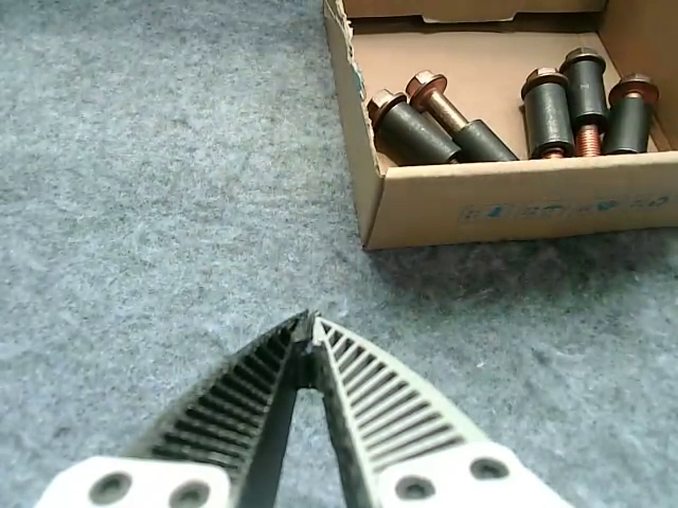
The cardboard box at 424,212 — depth? Roughly is fine.
0.17 m from the camera.
Need the farther of the spot at 321,410 and the spot at 119,204 from the camera.
The spot at 119,204 is farther.
What's the camera depth reading for the spot at 511,282? Roughly is fine.
Estimated at 0.19 m.
What's the depth to the spot at 53,283? Roughly is fine.
The camera is 0.18 m from the spot at 53,283.
How much is the distance from the spot at 53,283 to the cardboard box at 424,212? Roughly is fine.
The distance is about 0.14 m.
Say the depth of the spot at 12,233. Roughly is fine.
About 0.19 m.
Find the distance between the spot at 534,421 and the camera. Roughly is fine.
Maybe 0.17 m.
